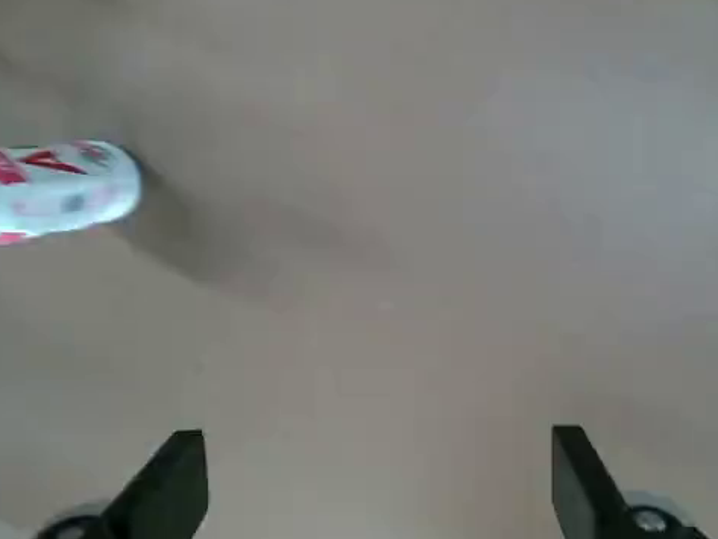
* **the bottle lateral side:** left
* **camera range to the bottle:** 335 millimetres
